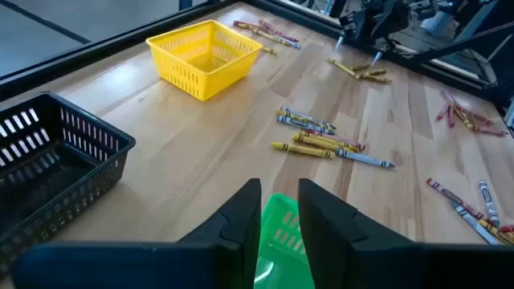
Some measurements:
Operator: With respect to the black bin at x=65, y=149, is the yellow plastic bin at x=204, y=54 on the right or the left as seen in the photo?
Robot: right
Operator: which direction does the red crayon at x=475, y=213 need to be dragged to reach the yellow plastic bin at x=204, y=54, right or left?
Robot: left
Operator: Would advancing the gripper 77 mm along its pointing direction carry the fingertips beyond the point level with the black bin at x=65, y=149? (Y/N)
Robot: N
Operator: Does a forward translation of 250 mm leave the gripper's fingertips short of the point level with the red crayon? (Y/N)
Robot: N
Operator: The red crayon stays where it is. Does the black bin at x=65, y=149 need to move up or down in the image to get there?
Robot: down
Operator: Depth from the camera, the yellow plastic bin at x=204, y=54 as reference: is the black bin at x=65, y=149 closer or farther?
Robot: closer
